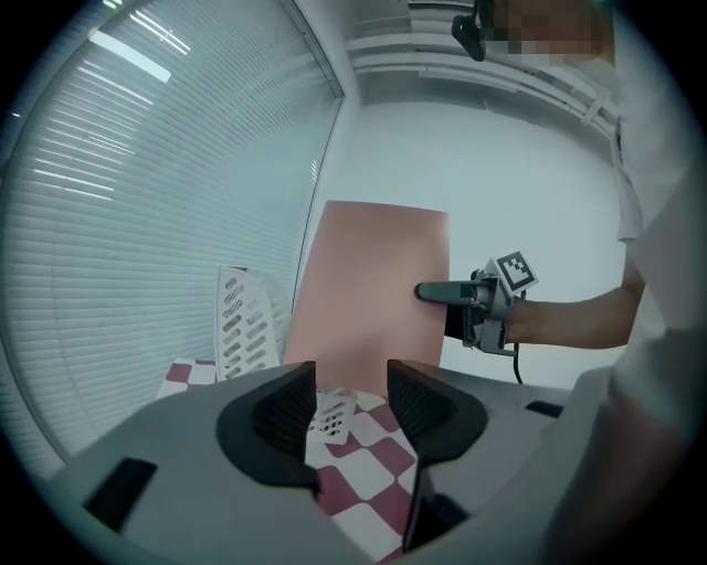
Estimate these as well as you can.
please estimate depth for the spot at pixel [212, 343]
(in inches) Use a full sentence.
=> In this image, the depth of the spot at pixel [212, 343] is roughly 18.3 inches.
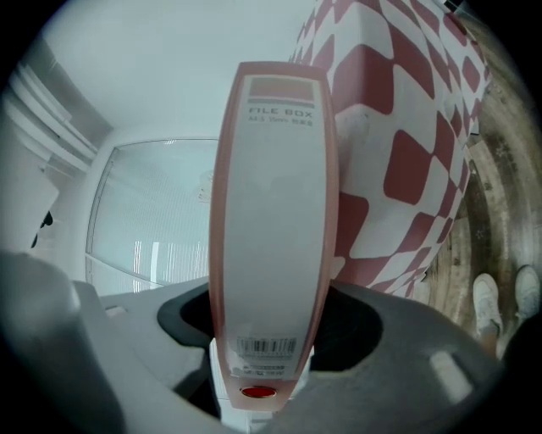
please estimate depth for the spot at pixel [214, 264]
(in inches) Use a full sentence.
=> In this image, the depth of the spot at pixel [214, 264] is roughly 3.1 inches.
